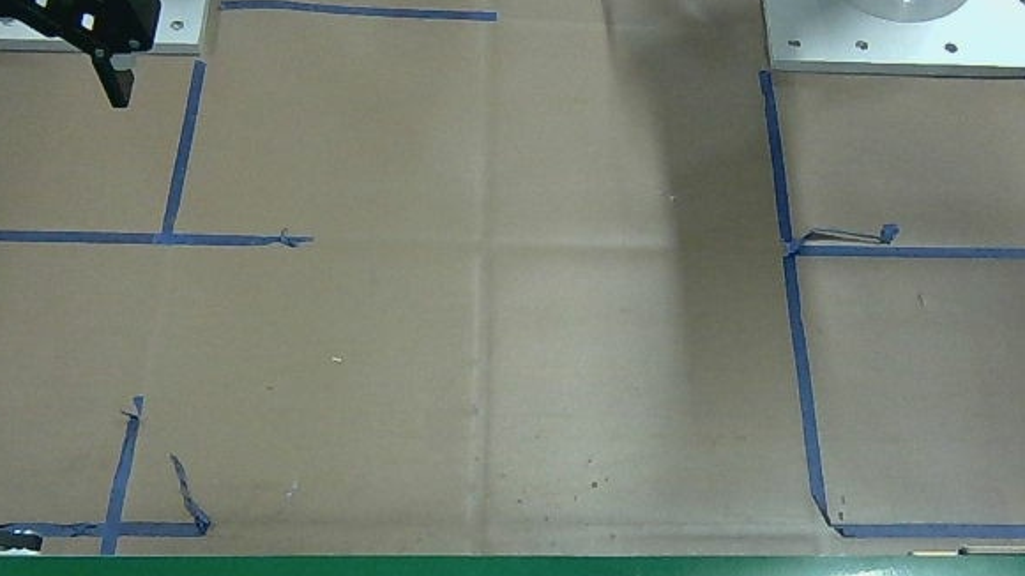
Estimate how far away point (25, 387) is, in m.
0.893
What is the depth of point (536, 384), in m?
0.912
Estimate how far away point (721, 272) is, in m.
0.971
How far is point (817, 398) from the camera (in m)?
0.920
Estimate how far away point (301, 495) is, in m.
0.861
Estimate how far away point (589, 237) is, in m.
0.986
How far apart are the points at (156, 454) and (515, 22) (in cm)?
49.2
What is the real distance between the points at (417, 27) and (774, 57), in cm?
31.5
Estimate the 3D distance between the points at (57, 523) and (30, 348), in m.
0.144
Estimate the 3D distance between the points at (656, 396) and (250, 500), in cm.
30.0
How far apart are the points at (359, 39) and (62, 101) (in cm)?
25.3
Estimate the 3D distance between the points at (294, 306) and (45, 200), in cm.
22.6
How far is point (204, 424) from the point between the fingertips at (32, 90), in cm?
32.4
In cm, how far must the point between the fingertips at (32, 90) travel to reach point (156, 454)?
32.5
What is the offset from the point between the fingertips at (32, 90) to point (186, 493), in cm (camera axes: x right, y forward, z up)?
0.1, 23.9, -23.1
